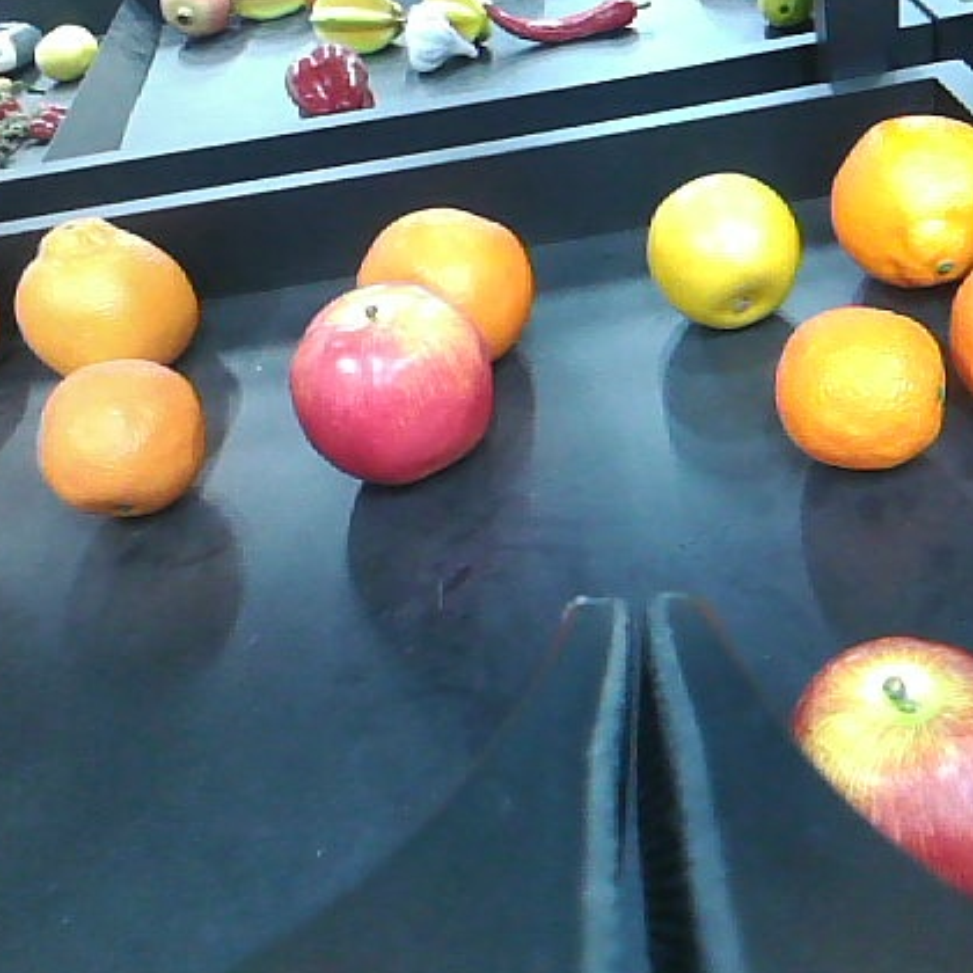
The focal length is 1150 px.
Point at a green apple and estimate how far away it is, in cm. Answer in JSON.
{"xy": [68, 49], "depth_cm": 130.1}
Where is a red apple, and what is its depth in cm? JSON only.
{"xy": [927, 735], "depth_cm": 30.8}
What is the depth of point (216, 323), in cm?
75.9
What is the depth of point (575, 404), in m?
0.612
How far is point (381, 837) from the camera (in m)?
0.402
